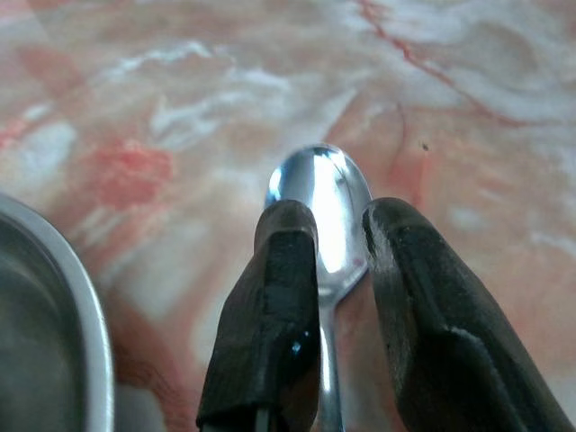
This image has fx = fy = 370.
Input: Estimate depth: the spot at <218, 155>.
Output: The camera is 7 in from the spot at <218, 155>.
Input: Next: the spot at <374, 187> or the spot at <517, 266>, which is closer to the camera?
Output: The spot at <517, 266>.
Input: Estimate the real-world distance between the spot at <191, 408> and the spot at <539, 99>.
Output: It's about 9 in.
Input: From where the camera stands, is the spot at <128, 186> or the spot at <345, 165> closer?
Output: Closer: the spot at <345, 165>
